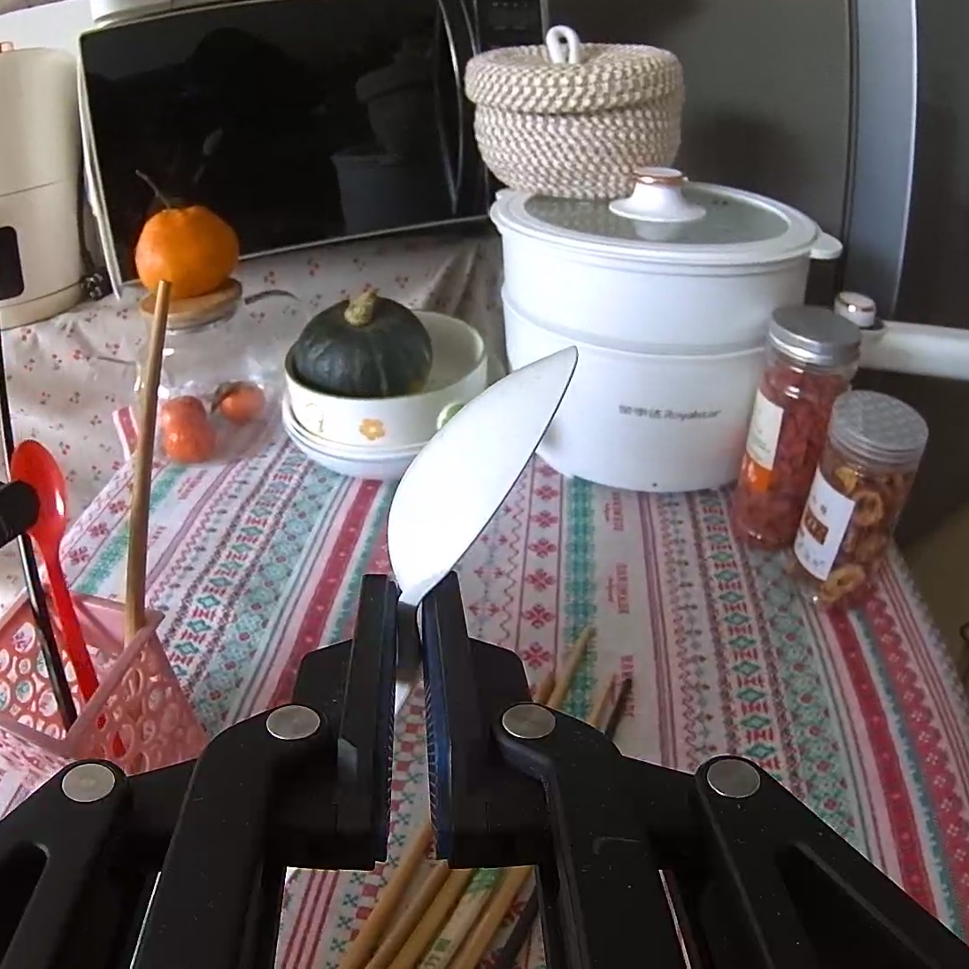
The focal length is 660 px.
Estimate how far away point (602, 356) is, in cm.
39.2
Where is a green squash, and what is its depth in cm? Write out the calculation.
Position in the image: (364, 348)
Edge pixels: (296, 342), (431, 342)
Span in pixels = 431 - 296 = 135 px
Actual span ~ 10.0 cm
Depth = focal length * actual span / span in pixels = 660 * 10.0 / 135 = 48.9 cm
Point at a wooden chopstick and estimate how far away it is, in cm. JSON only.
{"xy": [373, 934], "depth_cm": 20.2}
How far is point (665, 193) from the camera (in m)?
0.409
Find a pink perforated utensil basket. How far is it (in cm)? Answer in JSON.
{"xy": [138, 719], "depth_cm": 23.0}
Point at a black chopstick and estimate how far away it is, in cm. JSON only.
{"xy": [0, 372], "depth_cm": 26.7}
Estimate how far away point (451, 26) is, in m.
0.556
